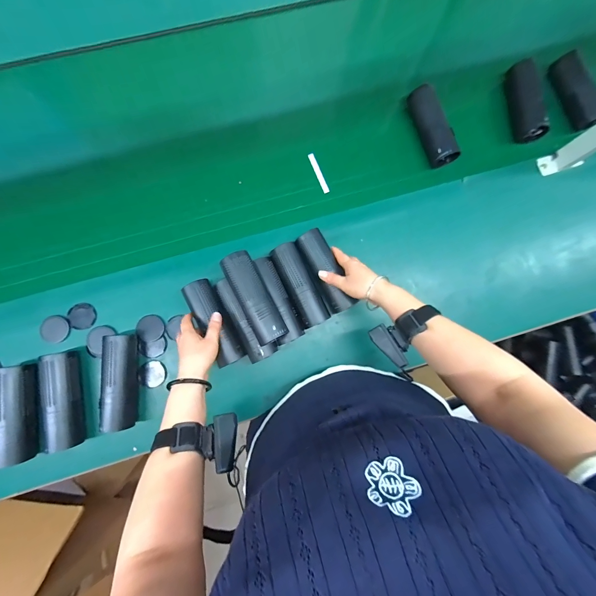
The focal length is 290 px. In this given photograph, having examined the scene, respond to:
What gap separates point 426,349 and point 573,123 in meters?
0.707

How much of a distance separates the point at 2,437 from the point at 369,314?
0.669 meters

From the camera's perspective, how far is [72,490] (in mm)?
837

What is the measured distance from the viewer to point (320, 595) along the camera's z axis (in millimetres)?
154

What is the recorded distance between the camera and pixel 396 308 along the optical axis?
0.434 meters

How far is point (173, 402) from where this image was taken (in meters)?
0.399

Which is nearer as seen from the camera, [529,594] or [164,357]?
[529,594]

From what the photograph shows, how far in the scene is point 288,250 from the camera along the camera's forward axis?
546 millimetres

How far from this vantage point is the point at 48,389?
50.0 cm

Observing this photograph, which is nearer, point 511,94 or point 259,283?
point 259,283

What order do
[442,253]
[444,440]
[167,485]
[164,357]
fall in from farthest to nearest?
[442,253] → [164,357] → [167,485] → [444,440]

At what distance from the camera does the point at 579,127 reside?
2.174ft

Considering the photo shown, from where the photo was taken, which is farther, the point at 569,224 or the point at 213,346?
the point at 569,224

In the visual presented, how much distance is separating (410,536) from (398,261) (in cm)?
53.0

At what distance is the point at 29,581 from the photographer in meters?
0.506

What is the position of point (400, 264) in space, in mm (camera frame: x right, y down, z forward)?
(219, -72, 626)

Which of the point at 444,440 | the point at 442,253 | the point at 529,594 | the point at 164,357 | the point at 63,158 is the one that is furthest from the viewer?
the point at 63,158

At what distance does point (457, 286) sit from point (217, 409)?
1.821 ft

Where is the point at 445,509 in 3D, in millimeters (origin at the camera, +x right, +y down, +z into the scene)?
(90, 129, 178)

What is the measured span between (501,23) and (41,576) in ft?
6.785

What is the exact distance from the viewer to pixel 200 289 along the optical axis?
538mm

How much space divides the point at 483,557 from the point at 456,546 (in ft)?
0.043

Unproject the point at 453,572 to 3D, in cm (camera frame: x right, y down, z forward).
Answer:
(8.2, 14.4, 15.3)
